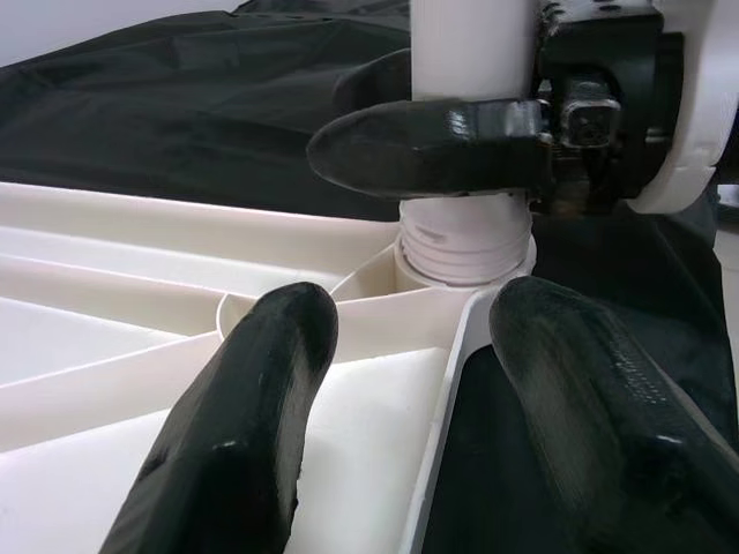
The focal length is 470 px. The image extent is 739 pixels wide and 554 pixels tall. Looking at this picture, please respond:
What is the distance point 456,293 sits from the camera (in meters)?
0.159

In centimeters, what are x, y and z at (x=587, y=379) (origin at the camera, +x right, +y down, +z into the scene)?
(2.9, 1.4, 6.4)

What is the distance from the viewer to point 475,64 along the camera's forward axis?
0.120 m

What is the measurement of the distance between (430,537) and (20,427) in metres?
0.140

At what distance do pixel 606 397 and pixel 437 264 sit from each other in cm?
10.4

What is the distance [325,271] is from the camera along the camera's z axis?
0.204 metres

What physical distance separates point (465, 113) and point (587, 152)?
0.033 metres

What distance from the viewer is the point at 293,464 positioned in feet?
0.225

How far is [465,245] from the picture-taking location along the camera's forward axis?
155 mm

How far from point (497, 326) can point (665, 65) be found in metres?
0.073

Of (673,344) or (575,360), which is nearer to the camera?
(575,360)

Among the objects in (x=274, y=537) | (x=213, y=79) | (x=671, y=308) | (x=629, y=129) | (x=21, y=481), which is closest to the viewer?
(x=274, y=537)

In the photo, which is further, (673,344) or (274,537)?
(673,344)

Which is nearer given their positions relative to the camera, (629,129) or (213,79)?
(629,129)

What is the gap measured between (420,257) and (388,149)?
55mm

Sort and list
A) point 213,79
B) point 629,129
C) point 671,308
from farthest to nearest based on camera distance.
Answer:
point 213,79 > point 671,308 > point 629,129

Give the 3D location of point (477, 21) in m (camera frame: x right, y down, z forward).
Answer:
(0.025, -0.062, 0.115)

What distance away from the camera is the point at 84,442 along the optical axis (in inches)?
6.22

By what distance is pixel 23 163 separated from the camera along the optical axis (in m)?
0.312

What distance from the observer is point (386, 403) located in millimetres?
153

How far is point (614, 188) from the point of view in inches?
4.92

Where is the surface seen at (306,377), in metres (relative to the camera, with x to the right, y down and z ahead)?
(-0.012, 0.018, 0.081)
